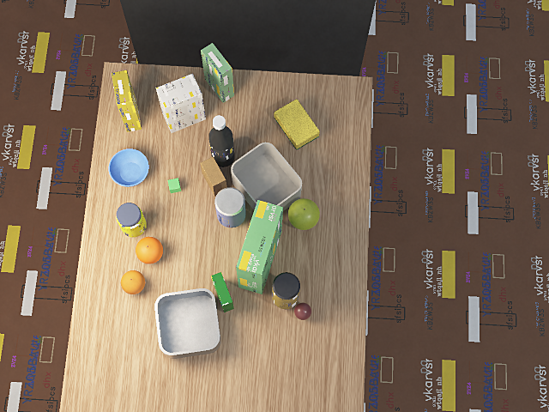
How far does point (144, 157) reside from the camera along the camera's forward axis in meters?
2.33

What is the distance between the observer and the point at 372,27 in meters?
3.28

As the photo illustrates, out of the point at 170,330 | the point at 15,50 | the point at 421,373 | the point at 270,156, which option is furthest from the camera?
the point at 15,50

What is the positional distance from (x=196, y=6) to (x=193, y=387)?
114.5 centimetres

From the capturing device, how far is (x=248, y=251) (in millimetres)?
2081

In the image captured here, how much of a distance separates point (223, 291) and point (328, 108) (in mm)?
588

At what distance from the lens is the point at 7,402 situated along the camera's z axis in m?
2.85

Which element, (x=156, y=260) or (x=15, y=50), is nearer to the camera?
(x=156, y=260)

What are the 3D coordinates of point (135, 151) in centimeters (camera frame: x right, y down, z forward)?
(-36.0, -14.1, 234.1)

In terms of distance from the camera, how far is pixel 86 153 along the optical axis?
311.6 centimetres

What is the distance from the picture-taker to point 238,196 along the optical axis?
7.303ft

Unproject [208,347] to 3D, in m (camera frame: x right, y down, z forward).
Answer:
(-0.162, 0.345, 2.218)

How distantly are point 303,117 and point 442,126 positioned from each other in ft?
3.07

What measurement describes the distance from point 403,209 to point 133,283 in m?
1.17

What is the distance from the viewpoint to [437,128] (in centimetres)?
315.7

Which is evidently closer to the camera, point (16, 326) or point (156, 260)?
point (156, 260)

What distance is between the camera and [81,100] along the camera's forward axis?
3.18m
